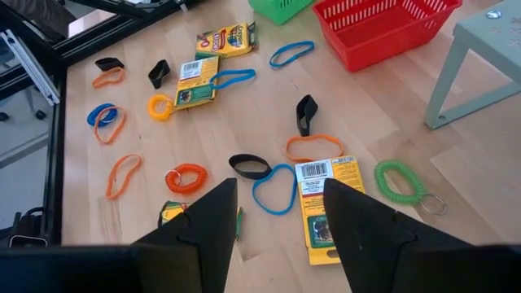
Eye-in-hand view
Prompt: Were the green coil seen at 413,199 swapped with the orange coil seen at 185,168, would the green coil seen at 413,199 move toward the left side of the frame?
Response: Yes

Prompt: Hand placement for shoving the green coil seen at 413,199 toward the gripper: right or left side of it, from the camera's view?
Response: Right

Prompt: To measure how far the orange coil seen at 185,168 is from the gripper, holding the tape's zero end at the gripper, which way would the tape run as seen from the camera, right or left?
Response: Left

